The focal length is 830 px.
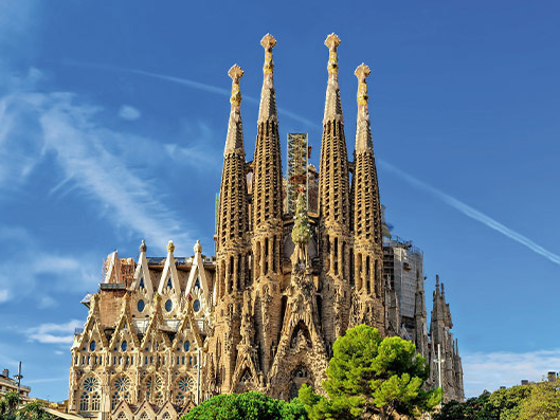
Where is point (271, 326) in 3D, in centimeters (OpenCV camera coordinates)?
(-62, 849, 6031)

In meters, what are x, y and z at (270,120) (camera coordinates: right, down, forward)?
(-0.76, -7.19, 66.14)

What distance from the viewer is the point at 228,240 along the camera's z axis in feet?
207

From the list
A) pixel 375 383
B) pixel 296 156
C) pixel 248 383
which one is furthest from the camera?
pixel 296 156

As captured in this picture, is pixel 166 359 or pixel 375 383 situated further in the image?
pixel 166 359

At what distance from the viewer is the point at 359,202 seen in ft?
211

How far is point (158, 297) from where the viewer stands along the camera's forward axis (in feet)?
226

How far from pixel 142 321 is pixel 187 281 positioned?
260 inches

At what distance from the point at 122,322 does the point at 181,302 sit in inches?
276

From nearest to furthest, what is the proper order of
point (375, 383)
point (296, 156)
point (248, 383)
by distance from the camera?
point (375, 383) → point (248, 383) → point (296, 156)

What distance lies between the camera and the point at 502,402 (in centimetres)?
5009

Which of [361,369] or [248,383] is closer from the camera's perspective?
[361,369]

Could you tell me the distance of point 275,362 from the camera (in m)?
58.0

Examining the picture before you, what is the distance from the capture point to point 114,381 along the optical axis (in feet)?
218

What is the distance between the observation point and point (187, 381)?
66.1m

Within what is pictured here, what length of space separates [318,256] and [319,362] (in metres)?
9.32

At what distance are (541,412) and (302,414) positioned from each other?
1273 centimetres

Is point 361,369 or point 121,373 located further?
point 121,373

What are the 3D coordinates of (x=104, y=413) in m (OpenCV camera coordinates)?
(-13.88, 16.06, 64.98)

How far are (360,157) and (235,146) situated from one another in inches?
394

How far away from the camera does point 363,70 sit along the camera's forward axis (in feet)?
228

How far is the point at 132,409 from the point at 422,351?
2478cm

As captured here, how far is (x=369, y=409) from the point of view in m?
45.1
